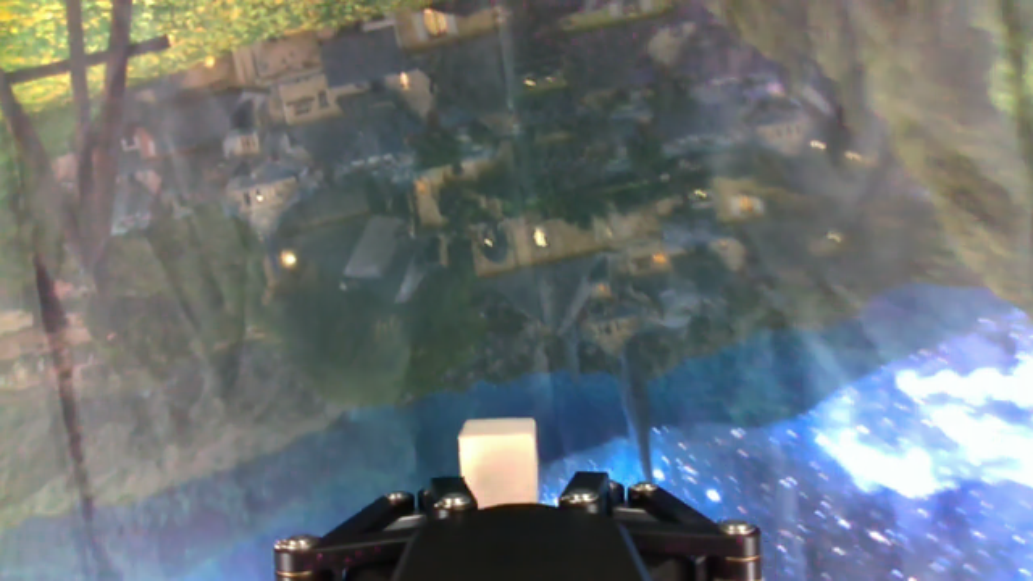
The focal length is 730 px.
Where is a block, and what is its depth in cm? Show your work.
Location: (496, 441)
Edges: (461, 465), (538, 459)
Span in the image = √((538 - 461)² + (465 - 459)²) = 77 px
Actual span ≈ 3.1 cm
Depth = focal length × actual span / span in the image = 730 × 3.1 / 77 = 29.4 cm
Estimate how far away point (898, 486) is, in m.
0.31
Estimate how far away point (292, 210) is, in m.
0.31
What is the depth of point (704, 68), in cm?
29.9
